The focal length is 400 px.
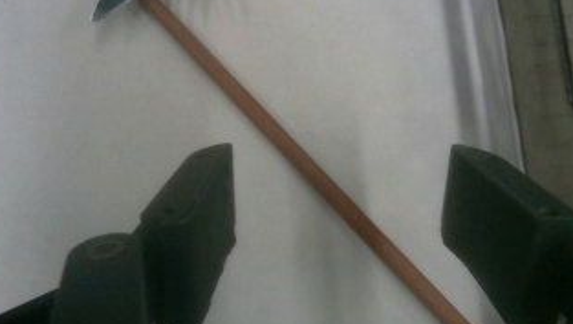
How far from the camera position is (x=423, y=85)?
15.3 centimetres

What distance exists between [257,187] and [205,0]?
0.242 ft

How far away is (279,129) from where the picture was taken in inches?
5.83

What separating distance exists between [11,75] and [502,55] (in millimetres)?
187

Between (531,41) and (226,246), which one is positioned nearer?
(226,246)

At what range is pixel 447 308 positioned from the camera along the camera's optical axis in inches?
5.83

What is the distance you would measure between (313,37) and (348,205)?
66 millimetres

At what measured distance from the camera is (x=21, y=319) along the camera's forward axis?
0.063 m

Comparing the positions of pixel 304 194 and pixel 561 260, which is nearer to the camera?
pixel 561 260

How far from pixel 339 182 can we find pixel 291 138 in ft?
0.080

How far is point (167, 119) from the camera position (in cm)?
14.8

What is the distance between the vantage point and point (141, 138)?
5.78 inches

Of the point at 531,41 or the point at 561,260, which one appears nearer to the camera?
the point at 561,260

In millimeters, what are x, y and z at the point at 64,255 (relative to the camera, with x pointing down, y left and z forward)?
(33, 77, 144)

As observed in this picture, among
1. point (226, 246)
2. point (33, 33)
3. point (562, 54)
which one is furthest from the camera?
point (33, 33)

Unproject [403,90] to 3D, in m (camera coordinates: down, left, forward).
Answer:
(-0.028, -0.046, 0.153)

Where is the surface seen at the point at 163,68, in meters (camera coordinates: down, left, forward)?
(-0.035, 0.045, 0.148)

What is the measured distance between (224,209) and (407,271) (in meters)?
0.088

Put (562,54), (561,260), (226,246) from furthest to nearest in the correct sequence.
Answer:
(562,54) → (226,246) → (561,260)

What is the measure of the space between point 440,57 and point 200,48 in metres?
0.093

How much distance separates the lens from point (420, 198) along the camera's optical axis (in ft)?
0.496

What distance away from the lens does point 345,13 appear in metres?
0.153

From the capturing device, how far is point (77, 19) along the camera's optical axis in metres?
0.148
